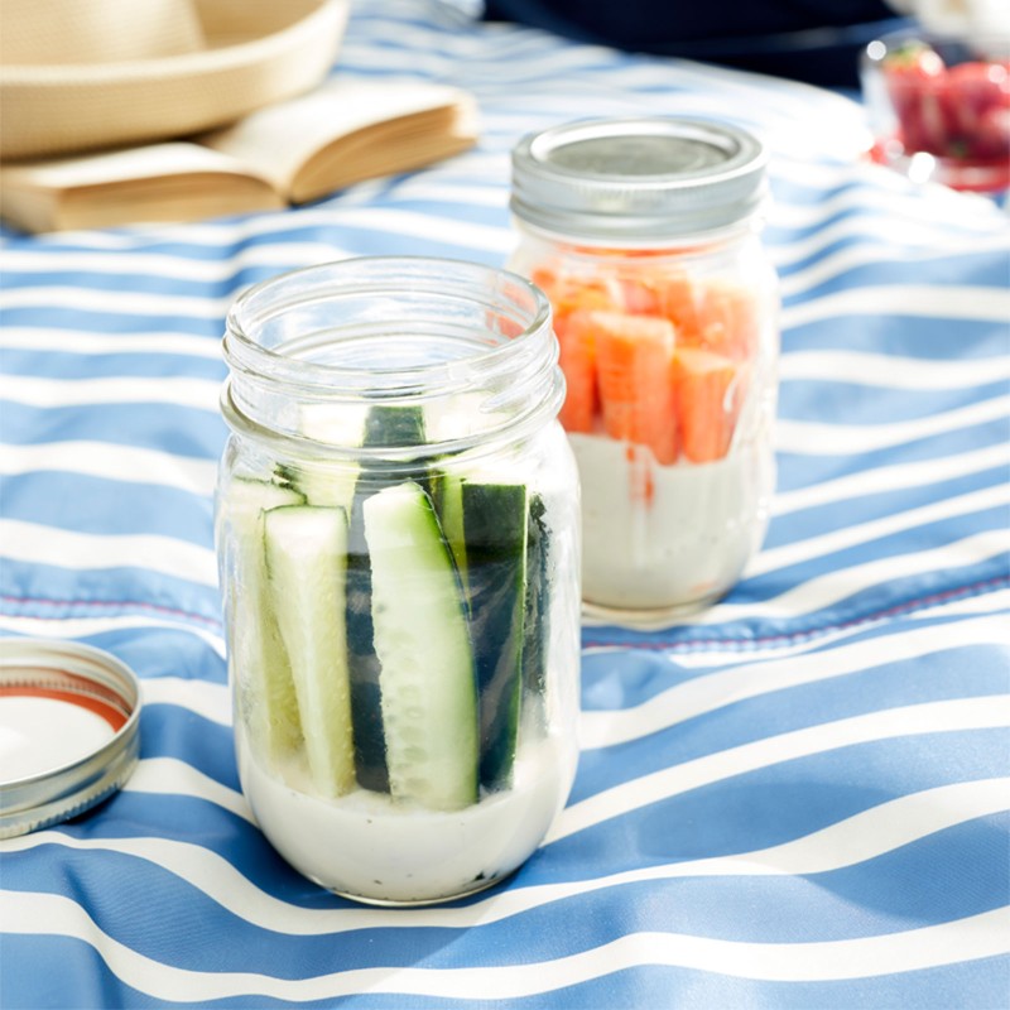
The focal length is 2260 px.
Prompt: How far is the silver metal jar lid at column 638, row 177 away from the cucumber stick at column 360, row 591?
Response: 0.156 m

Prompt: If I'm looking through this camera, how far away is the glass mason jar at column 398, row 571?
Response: 0.479 m

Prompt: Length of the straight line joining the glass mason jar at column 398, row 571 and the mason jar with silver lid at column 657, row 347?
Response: 0.131 m

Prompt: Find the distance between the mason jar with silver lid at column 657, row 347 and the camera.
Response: 0.581 m

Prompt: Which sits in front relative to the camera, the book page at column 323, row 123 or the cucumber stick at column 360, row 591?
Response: the cucumber stick

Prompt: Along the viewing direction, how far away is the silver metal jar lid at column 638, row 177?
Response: 0.580 m

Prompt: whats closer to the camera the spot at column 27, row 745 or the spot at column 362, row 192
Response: the spot at column 27, row 745

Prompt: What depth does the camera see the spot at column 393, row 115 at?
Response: 0.879 m

